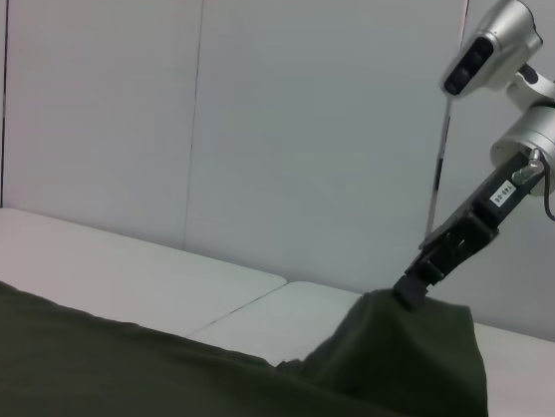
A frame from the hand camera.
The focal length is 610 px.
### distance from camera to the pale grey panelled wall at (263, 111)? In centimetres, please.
The camera is 89.3 cm from the pale grey panelled wall at (263, 111).

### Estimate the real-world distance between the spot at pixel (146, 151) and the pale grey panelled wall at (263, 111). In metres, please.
About 0.216 m.

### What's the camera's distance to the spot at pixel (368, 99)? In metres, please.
I'd estimate 0.828 m.

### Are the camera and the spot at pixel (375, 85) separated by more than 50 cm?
Yes

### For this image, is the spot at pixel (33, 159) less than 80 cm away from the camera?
No

